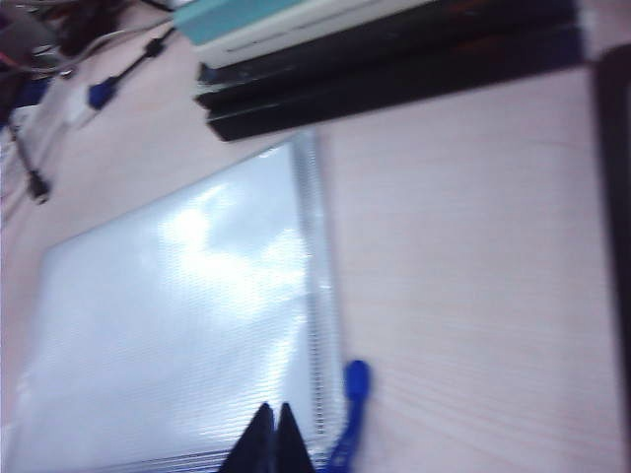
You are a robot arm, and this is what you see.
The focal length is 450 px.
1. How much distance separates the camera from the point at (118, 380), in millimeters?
353
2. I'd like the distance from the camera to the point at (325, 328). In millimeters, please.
277
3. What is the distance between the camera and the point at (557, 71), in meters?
0.270
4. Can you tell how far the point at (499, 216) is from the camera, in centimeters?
25.0
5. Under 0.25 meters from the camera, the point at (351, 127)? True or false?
false
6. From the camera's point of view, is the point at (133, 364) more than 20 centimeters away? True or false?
true
